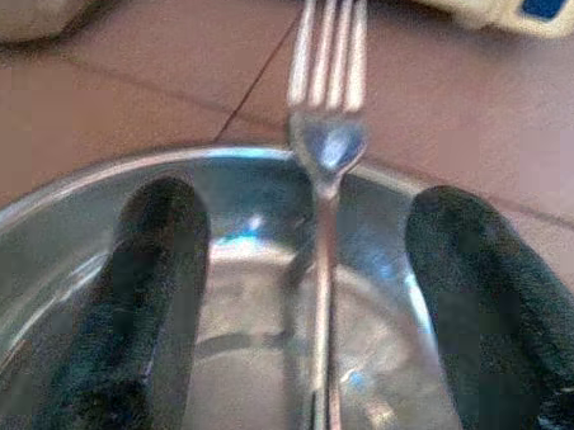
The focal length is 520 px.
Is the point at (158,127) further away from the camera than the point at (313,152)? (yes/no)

yes

